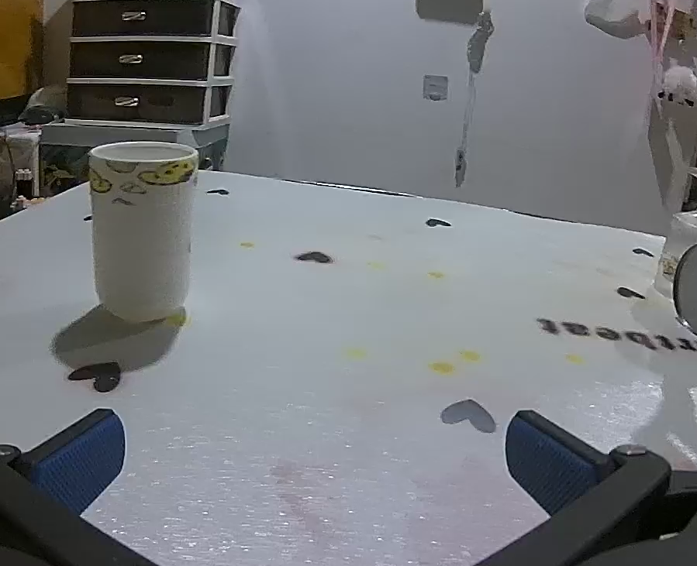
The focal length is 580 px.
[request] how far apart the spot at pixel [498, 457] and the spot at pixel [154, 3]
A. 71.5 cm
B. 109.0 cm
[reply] B
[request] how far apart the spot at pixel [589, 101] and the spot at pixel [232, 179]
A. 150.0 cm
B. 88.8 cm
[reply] B
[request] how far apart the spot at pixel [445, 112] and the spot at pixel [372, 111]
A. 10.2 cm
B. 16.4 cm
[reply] B
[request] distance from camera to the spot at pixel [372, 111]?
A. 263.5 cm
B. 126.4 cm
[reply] B
